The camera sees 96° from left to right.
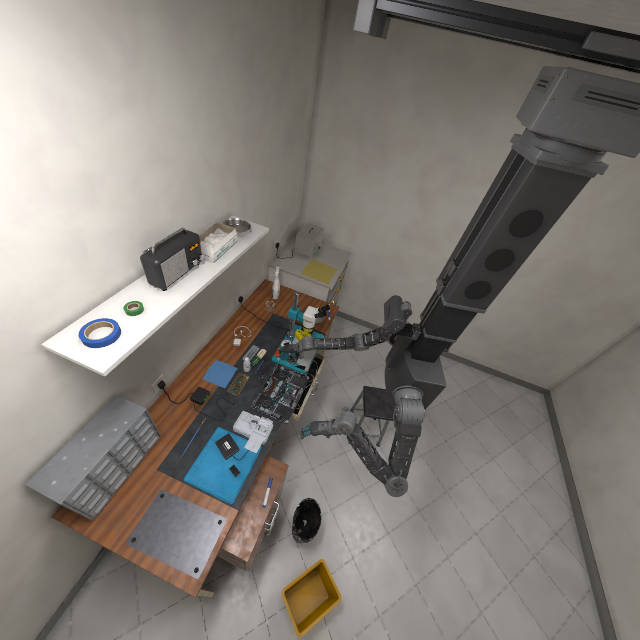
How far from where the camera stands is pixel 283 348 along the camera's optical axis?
70.54 inches

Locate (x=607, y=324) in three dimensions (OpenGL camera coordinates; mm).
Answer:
(2462, -39, -2456)

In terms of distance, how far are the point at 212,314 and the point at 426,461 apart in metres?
2.09

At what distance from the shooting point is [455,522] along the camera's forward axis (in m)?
2.13

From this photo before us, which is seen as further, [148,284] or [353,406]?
[353,406]

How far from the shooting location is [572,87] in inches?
22.74

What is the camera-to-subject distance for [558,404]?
114.23 inches

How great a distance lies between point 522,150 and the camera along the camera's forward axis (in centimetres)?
74.1

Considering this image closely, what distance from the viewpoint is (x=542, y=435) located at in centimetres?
277.8

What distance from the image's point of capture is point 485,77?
1775 mm

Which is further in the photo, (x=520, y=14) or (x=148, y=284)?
(x=148, y=284)

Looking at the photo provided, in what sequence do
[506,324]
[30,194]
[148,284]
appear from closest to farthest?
[30,194]
[148,284]
[506,324]

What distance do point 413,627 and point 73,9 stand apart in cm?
300.6

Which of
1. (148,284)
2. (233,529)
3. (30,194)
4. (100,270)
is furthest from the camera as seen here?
(233,529)

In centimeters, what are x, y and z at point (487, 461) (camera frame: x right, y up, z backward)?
(146.1, -123.5, -250.2)

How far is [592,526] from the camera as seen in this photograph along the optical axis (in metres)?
2.15

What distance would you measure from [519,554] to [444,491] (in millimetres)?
590

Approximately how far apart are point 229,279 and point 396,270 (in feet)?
5.38

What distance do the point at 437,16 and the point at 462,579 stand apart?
109.42 inches

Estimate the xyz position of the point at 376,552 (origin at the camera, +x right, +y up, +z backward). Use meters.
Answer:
(0.379, -1.562, -1.926)

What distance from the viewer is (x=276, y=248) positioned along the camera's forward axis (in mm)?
2539

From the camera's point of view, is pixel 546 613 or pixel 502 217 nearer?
pixel 502 217

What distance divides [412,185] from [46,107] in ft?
7.20
